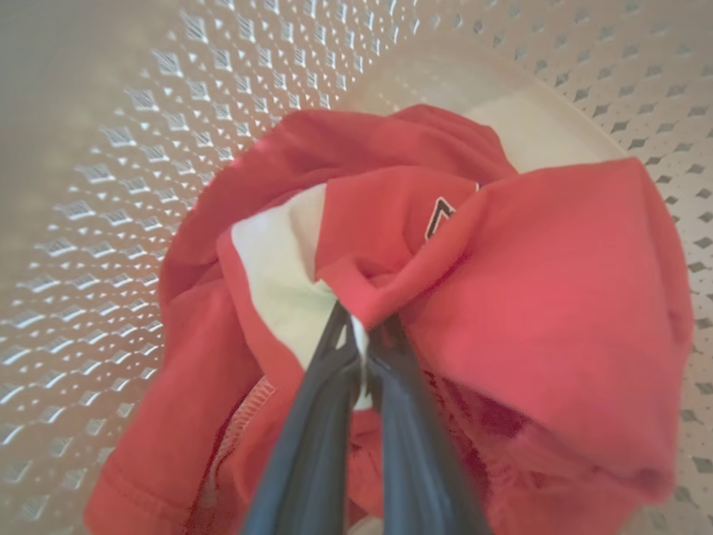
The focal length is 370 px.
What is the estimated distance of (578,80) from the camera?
14.5cm

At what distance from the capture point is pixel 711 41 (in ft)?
0.326

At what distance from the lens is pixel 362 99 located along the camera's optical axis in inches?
6.84

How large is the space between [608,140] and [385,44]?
111 mm

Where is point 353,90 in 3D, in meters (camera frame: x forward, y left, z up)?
(0.167, 0.001, 0.083)

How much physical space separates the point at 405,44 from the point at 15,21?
256mm

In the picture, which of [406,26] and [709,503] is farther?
[406,26]

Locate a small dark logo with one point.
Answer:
(438, 216)

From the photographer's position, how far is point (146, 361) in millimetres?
161

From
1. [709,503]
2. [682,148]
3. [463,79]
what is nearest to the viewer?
[709,503]

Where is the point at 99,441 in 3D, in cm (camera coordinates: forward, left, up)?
(14.6, 10.1, -6.8)

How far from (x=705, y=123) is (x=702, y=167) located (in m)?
0.020

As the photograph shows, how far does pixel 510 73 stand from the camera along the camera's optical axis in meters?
0.161

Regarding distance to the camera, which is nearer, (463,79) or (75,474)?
(75,474)

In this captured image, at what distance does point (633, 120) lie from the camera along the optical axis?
0.143 m

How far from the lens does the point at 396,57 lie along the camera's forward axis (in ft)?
0.540

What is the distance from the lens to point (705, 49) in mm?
102
